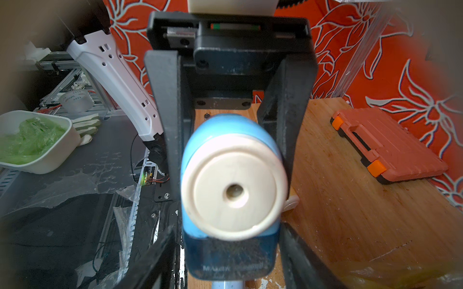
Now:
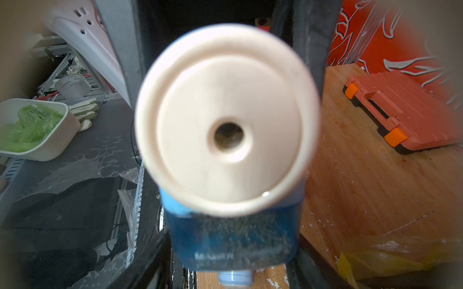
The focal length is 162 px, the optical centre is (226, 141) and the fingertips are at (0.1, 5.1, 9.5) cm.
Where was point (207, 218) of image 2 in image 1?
[214, 241]
